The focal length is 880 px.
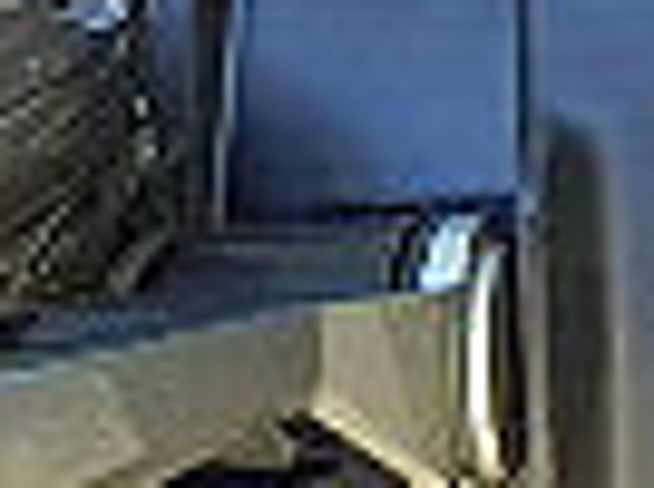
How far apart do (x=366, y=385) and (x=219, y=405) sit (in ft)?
0.256

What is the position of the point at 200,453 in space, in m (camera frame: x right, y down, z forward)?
(-0.030, 0.049, 0.209)

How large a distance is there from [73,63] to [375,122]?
7.03 inches

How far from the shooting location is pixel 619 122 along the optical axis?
0.389m

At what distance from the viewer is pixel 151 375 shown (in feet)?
0.619

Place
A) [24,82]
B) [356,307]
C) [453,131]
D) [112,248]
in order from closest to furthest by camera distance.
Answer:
[356,307] → [24,82] → [112,248] → [453,131]

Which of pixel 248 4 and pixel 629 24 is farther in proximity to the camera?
pixel 248 4

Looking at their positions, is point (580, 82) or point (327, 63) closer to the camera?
point (580, 82)

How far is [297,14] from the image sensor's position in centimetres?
50.2

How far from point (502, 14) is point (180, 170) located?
7.44 inches

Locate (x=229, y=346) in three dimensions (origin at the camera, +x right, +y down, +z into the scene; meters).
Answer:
(-0.023, 0.025, 0.214)

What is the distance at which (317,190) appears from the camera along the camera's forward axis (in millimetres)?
481

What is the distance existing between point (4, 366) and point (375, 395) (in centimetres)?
13.9

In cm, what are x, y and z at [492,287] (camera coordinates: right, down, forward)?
(6.6, 1.8, 34.9)

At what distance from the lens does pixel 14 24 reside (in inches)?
12.88

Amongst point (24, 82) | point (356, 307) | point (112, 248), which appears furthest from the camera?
point (112, 248)

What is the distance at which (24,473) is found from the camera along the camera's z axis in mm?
161

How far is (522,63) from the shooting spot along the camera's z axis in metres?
0.414

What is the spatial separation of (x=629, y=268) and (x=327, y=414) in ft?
0.589

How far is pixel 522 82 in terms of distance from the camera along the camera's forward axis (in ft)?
1.356

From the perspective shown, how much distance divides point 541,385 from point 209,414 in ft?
0.701

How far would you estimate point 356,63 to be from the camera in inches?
18.97

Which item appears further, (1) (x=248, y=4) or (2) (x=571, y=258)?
(1) (x=248, y=4)
